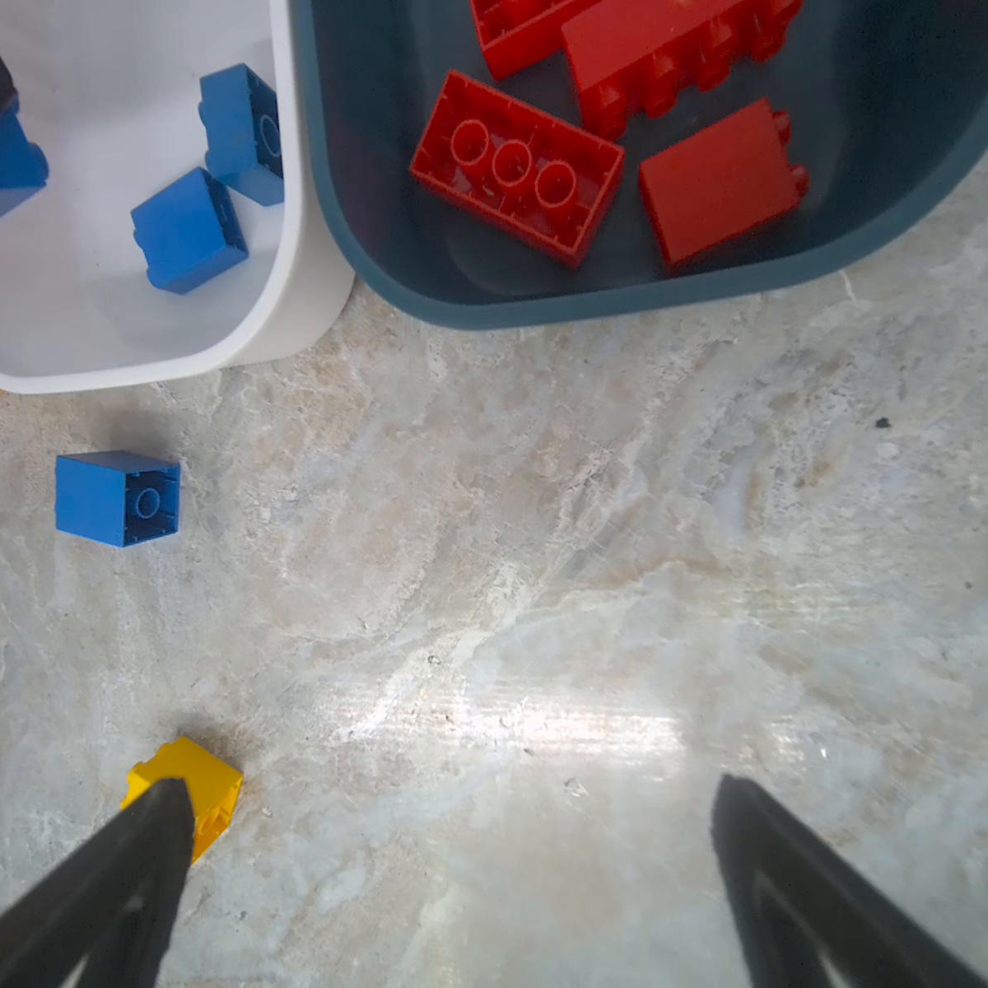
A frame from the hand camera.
1. In the direction the gripper is pointing, how far off is the blue lego at (240, 114), in inches?
6.6
2. Are the gripper and the blue lego at (240, 114) aligned to within 2 inches? Answer yes or no.
No
3. Is the small red lego at (645, 49) beyond where the jaws end up after a 2.7 inches advance along their pointing direction? Answer yes or no.
Yes
